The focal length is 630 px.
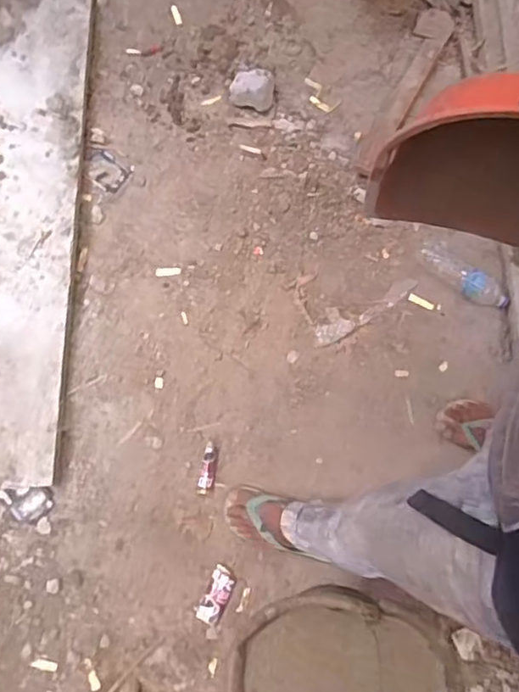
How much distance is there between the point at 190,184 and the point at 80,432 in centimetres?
64.3

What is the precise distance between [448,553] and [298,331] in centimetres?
85.7

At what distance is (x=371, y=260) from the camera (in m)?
1.501

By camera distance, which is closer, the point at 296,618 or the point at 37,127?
the point at 296,618

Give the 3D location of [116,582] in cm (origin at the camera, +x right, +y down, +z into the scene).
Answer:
(-29.5, 48.2, 137.4)

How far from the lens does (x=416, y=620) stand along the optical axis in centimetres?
97.5

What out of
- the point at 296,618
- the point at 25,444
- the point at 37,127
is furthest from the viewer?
the point at 37,127

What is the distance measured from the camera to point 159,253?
150.6 centimetres

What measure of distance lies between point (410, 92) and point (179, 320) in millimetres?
840

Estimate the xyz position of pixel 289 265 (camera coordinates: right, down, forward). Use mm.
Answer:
(74, -201, 1496)

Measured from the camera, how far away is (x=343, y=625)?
3.173 feet

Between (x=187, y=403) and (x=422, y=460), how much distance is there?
0.536 meters

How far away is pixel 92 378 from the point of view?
1427 mm

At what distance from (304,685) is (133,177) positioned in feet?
3.723

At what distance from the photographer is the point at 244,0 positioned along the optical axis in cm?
159.0

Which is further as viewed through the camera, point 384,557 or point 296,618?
point 296,618

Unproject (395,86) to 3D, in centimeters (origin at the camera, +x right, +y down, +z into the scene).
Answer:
(35.8, -68.4, 157.0)

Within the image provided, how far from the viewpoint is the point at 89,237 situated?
1.499 metres

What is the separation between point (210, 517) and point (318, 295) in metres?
0.550

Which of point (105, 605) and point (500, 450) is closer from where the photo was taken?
point (500, 450)

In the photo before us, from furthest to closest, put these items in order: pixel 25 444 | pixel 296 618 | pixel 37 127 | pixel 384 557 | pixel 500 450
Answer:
pixel 37 127 > pixel 25 444 > pixel 296 618 > pixel 384 557 > pixel 500 450

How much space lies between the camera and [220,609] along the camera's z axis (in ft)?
4.446

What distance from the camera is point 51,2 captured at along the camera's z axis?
1558 mm
